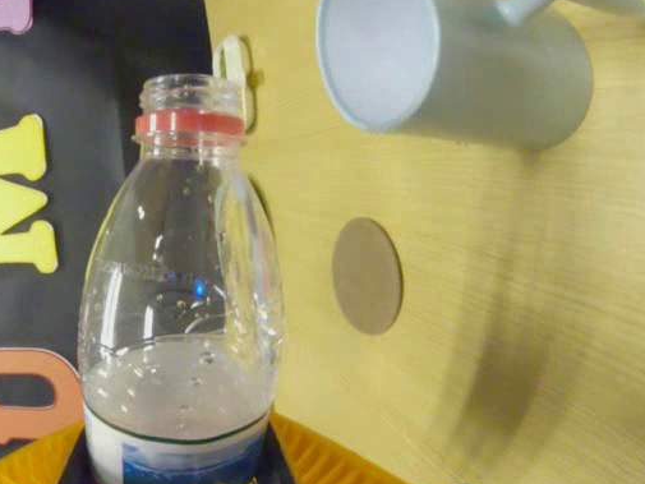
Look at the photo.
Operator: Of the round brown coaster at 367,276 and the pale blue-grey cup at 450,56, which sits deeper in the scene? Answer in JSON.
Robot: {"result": "round brown coaster"}
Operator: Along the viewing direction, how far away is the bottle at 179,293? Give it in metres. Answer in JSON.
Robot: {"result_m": 0.089}
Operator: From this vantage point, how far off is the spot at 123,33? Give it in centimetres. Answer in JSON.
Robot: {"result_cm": 70.4}
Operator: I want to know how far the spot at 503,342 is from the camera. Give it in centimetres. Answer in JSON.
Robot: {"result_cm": 25.0}
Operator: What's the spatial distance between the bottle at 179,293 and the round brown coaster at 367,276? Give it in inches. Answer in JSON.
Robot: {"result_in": 12.0}
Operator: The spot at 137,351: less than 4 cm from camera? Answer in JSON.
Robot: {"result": false}
